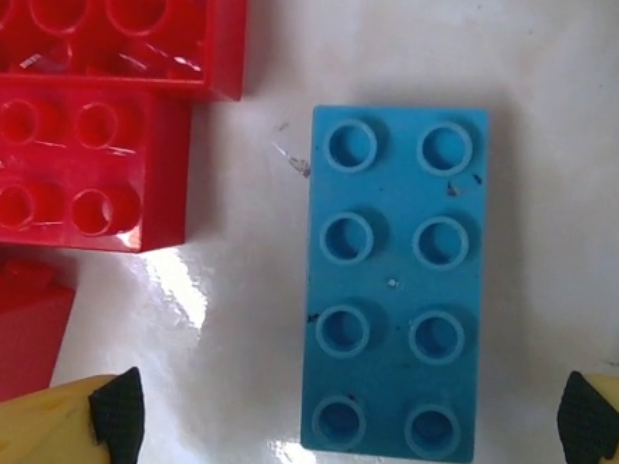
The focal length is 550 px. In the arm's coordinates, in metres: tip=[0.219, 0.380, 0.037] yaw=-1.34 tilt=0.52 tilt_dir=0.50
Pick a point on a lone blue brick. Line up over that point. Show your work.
Lone blue brick: at (395, 281)
Where the gripper would land: (354, 392)
Offset right in the picture ≈ 0.007 m
Offset up in the picture ≈ 0.020 m
Picture right, in the arm's axes = (cos(yaw), sin(yaw)) = (cos(-1.34), sin(-1.34)) = (0.229, -0.973)
Picture up, in the arm's axes = (-sin(yaw), cos(yaw)) = (0.973, 0.229)
Move = offset right * picture right + offset up * picture up = 0.007 * (0.229, -0.973) + 0.020 * (0.973, 0.229) = (0.021, -0.002) m
Target = tip + move = (0.219, 0.380) + (0.021, -0.002) = (0.240, 0.378) m
Distance to move = sqrt(0.021^2 + (-0.002)^2) = 0.021 m
Lined up before the move (within 0.02 m)? 0.021 >= 0.02, so no
